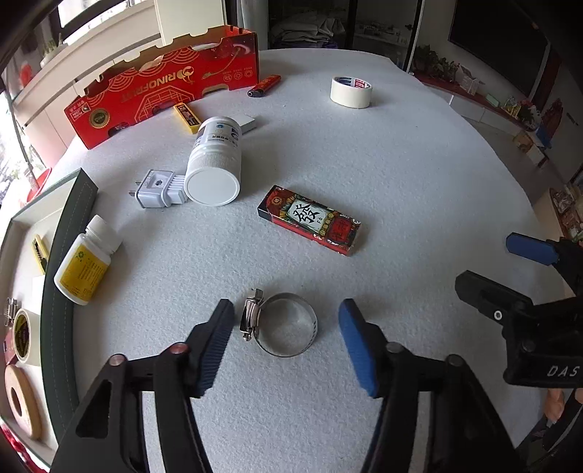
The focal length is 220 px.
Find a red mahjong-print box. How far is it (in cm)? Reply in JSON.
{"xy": [309, 219], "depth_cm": 13.9}
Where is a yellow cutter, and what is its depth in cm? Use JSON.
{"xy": [186, 117], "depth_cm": 21.1}
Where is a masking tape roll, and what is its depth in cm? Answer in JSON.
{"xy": [351, 91], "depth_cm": 21.1}
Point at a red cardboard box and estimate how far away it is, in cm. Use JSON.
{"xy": [163, 94], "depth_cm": 21.8}
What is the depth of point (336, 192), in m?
0.163
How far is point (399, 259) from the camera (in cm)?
13.8
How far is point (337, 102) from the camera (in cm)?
23.3
